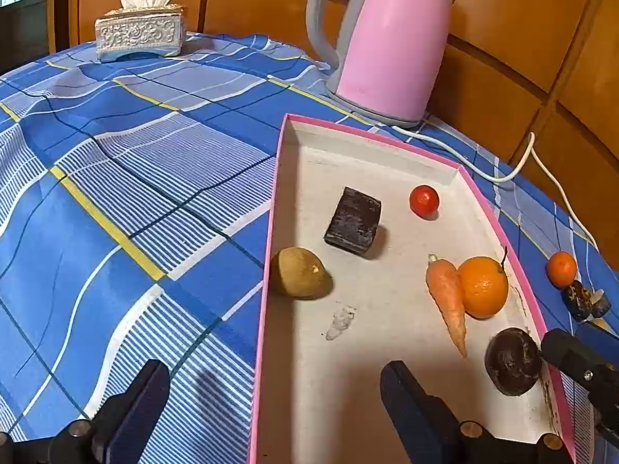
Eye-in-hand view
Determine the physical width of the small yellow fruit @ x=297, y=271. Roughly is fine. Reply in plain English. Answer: 3 centimetres or so.
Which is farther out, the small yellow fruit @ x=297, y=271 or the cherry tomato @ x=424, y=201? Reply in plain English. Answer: It would be the cherry tomato.
